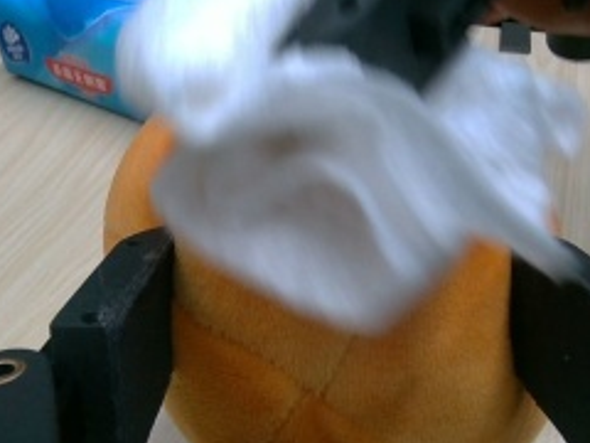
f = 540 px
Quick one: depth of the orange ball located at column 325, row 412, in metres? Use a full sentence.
The orange ball located at column 325, row 412 lies at roughly 0.083 metres from the camera.
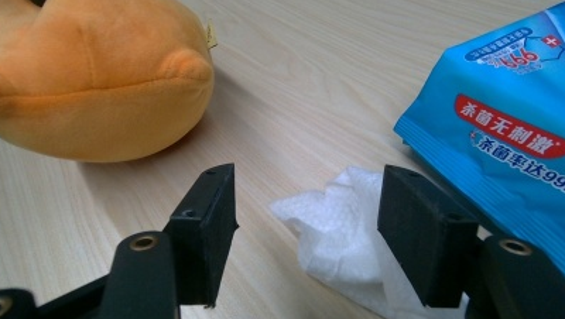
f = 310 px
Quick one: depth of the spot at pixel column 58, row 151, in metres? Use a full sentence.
The spot at pixel column 58, row 151 lies at roughly 0.159 metres from the camera.
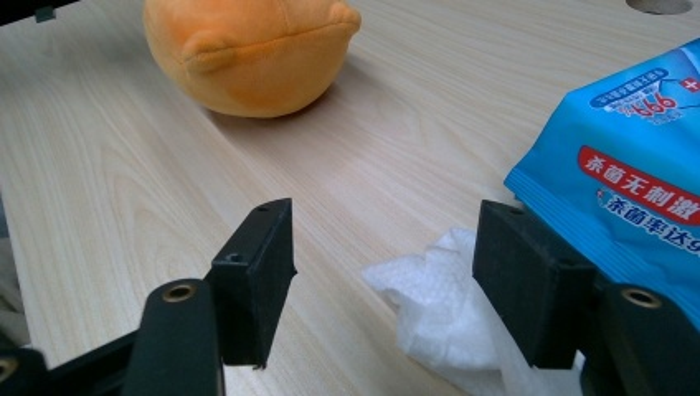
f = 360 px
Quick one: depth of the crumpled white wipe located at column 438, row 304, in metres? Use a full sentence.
The crumpled white wipe located at column 438, row 304 lies at roughly 0.141 metres from the camera.
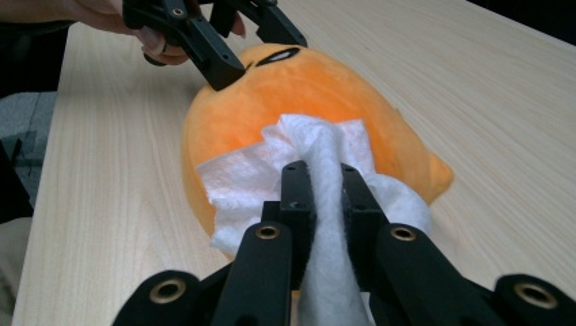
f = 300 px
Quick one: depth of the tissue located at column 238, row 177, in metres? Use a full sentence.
The tissue located at column 238, row 177 lies at roughly 0.102 metres from the camera.
